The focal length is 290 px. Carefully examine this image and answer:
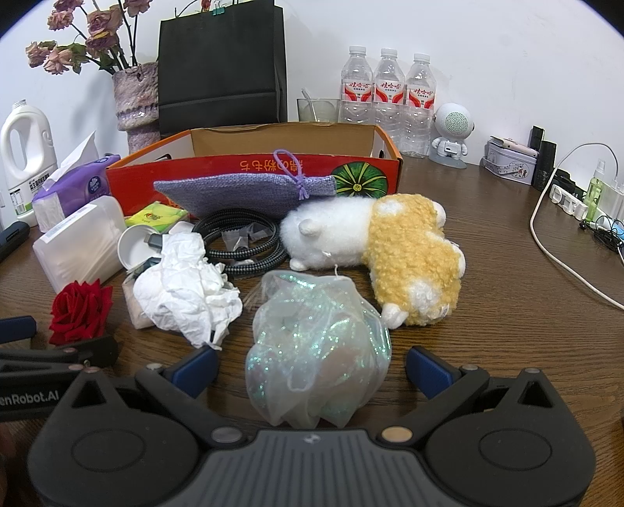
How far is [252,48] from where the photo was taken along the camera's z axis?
388 mm

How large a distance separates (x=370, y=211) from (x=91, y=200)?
0.39 m

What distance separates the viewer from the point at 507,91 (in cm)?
43.0

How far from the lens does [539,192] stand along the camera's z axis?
1.478 feet

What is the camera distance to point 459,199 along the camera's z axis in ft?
1.19

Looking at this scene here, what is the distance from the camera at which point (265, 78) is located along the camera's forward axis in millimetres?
422

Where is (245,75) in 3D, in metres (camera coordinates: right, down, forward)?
(-0.125, -0.375, 0.421)

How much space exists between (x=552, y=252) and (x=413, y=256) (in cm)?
25.1

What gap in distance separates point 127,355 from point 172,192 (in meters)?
0.13

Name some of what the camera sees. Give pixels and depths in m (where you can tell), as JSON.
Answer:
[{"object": "plush toy", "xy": [390, 250], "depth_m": 0.180}, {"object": "red cardboard box", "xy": [242, 167]}, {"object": "braided cable", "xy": [246, 246]}, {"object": "black paper bag", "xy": [222, 62], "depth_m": 0.408}, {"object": "purple pouch", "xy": [250, 191], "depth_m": 0.210}, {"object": "white cord", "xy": [542, 249]}]

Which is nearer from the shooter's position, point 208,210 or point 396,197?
point 396,197

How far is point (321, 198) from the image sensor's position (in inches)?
8.61

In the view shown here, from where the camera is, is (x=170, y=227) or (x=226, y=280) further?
(x=170, y=227)

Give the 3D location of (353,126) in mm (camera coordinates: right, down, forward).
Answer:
(64, -249, 418)

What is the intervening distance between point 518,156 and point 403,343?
551mm

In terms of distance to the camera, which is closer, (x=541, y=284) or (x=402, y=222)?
(x=402, y=222)

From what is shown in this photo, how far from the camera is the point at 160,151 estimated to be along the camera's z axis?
367 millimetres

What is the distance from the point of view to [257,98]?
44.7cm
